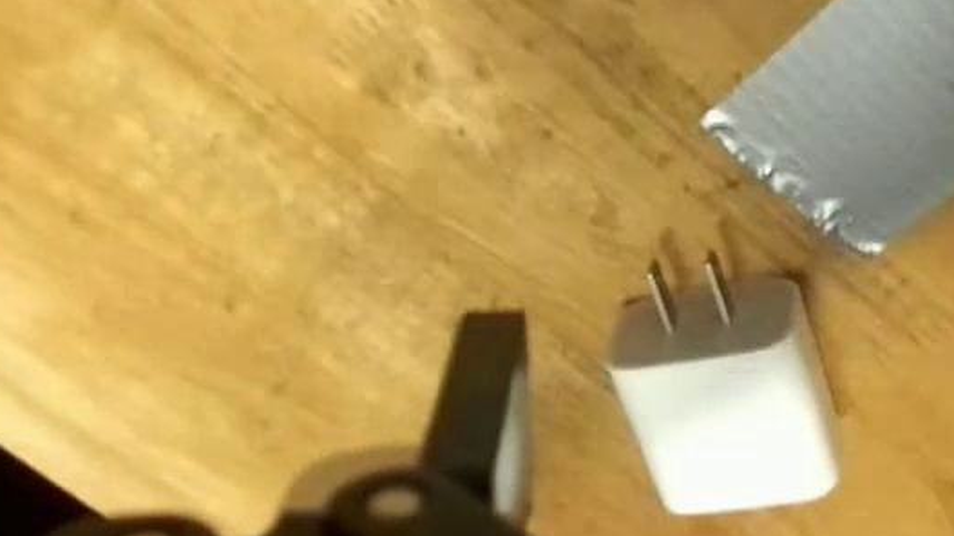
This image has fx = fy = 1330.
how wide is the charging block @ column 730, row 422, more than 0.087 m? No.
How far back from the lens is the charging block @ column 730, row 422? About 28.1 cm.
